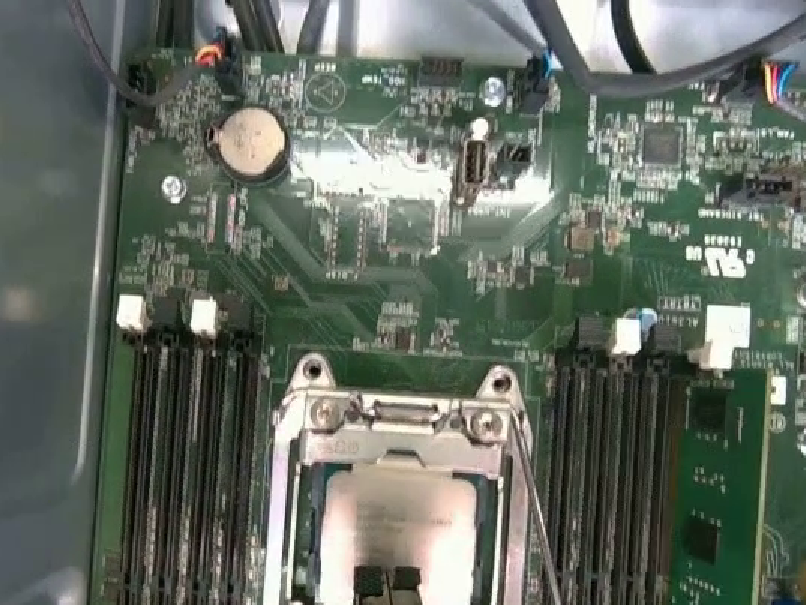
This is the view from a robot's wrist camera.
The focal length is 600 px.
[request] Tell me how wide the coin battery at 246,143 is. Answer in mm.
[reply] Roughly 22 millimetres
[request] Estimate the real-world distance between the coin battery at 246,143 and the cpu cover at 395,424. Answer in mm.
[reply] Roughly 93 millimetres
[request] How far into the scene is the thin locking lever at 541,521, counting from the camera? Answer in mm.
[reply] Roughly 173 millimetres
